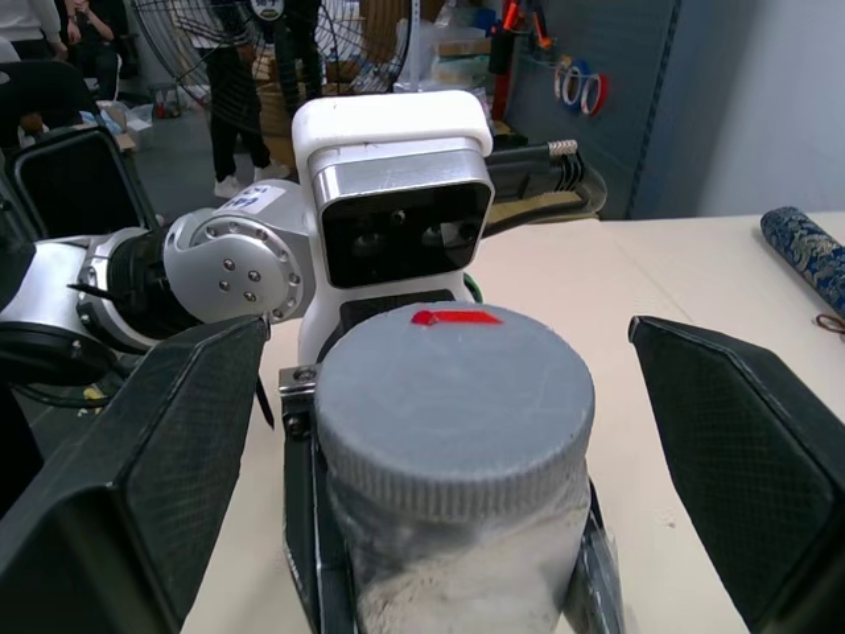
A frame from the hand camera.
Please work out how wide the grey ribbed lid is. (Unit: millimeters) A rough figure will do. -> 41
